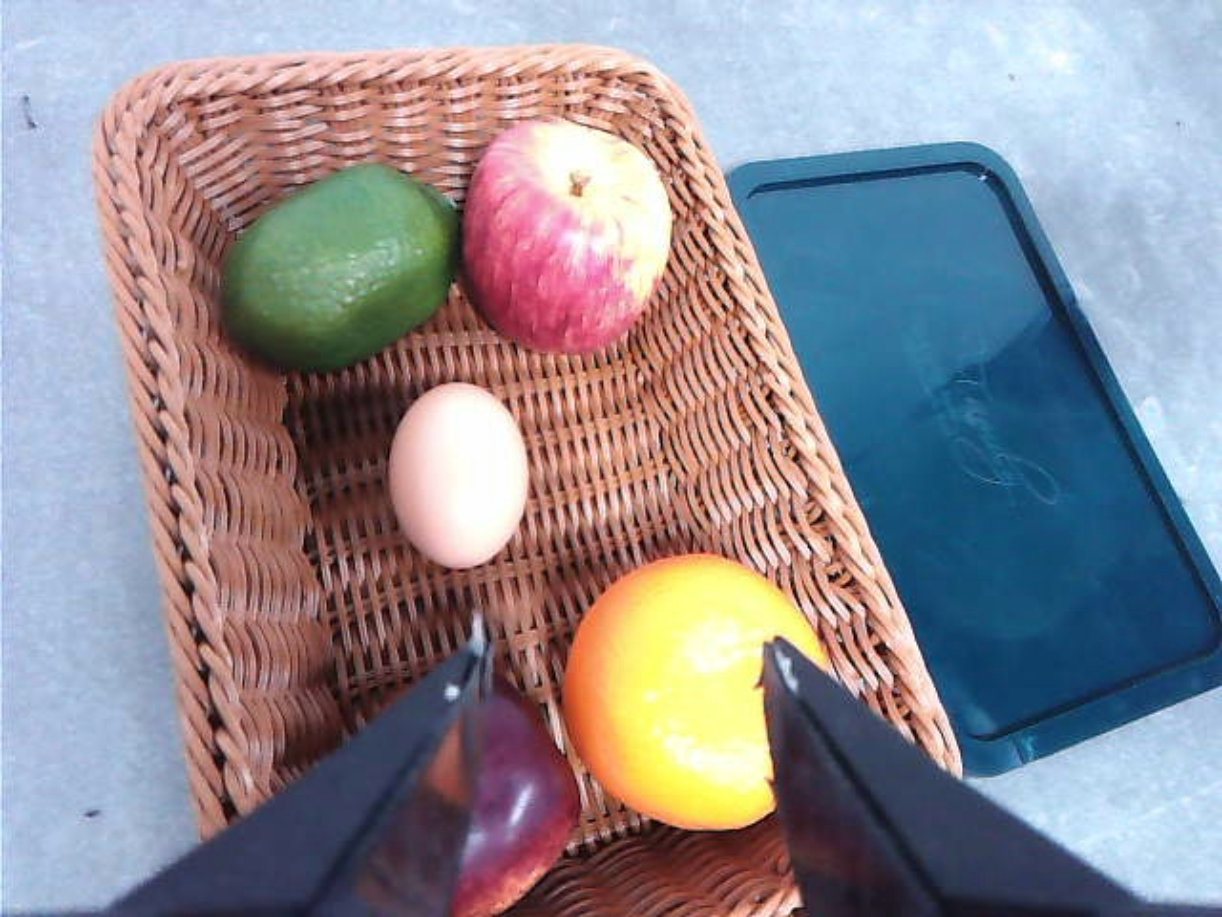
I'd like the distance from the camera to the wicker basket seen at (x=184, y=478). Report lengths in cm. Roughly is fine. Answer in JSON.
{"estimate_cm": 23}
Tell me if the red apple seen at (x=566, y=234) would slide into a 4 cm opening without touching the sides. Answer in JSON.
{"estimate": false}
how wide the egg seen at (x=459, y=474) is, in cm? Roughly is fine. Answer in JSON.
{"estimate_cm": 4}
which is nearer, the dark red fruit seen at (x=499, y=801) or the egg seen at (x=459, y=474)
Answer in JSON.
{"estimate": "dark red fruit"}
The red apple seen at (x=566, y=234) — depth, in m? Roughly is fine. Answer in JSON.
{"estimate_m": 0.27}
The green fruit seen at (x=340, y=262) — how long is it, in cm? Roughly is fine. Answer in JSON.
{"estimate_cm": 8}
